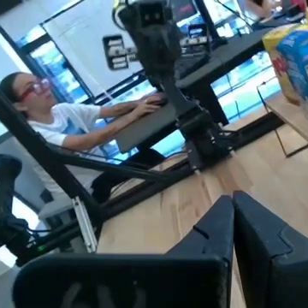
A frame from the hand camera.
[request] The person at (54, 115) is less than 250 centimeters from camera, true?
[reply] Yep
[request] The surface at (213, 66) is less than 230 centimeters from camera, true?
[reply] Yep
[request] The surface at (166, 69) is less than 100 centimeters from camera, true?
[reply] Yep
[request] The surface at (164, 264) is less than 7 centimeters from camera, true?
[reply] Yep
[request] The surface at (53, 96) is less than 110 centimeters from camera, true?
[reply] Nope
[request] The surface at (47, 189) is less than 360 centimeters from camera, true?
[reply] Yep
